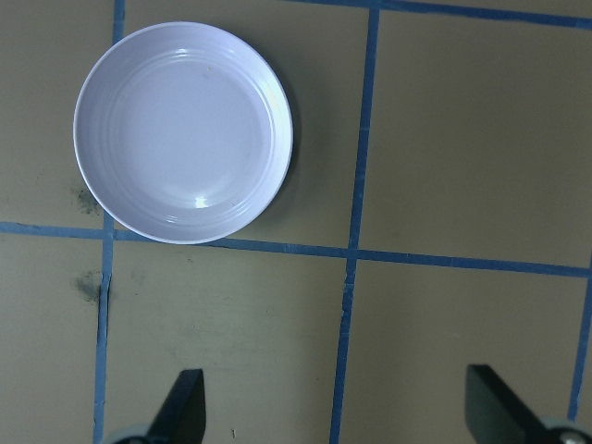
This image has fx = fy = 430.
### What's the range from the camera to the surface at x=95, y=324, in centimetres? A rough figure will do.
42 cm

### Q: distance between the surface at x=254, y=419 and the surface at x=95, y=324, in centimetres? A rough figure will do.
18 cm

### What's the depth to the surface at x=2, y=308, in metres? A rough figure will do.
0.42 m

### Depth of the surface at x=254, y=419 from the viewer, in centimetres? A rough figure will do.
43 cm

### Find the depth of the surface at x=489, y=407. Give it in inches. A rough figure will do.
5 in

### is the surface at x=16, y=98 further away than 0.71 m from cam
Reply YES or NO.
NO

